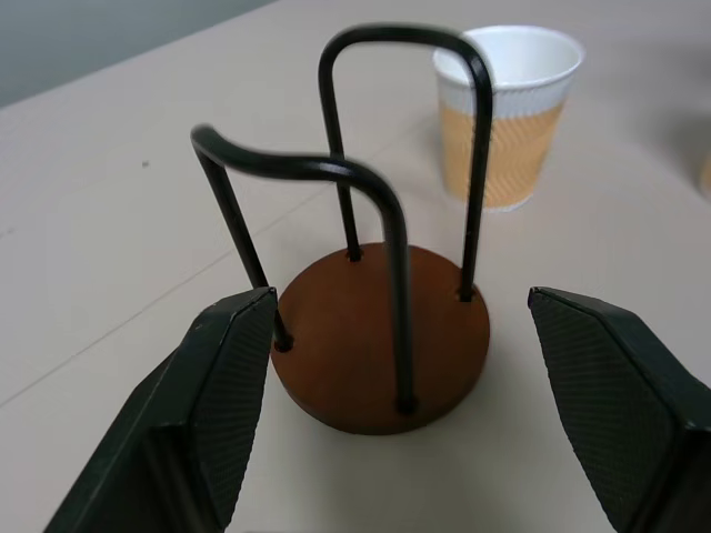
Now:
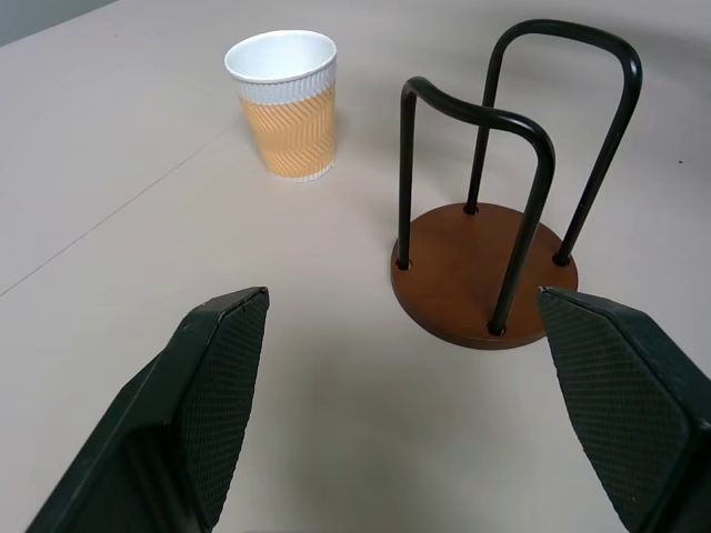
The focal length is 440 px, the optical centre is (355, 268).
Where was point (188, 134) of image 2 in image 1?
[352, 138]
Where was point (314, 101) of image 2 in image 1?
[536, 118]
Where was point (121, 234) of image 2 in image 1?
[273, 245]
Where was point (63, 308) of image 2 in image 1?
hidden
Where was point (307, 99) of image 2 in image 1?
[529, 114]
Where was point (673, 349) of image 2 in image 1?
on the gripper
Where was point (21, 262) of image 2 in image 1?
[168, 260]
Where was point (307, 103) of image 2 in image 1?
[526, 119]
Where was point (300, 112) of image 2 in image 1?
[515, 130]
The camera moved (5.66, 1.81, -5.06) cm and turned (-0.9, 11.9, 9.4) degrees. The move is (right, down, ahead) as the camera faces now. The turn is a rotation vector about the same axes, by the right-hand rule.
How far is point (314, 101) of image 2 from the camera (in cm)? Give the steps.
Match in image 1: (536, 118)
Lens distortion: small
Corrected for the turn = (536, 118) rotated by (0.9, -11.9, -9.4) degrees = (412, 100)
Parallax in x = 412 − 314 = 98 px
Pixels from centre = 412 − 355 = 57 px
Depth = (focal length × move right − pixels from centre × move ahead) / parallax = (440 × 5.66 − 57 × (-5.06)) / 98 = (2490.4 − (-288.42)) / 98 = 2778.82 / 98 = 28.4 cm
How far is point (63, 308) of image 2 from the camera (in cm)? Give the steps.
Match in image 1: hidden, so can't triangulate
Depth by eye ≈ 26.1 cm
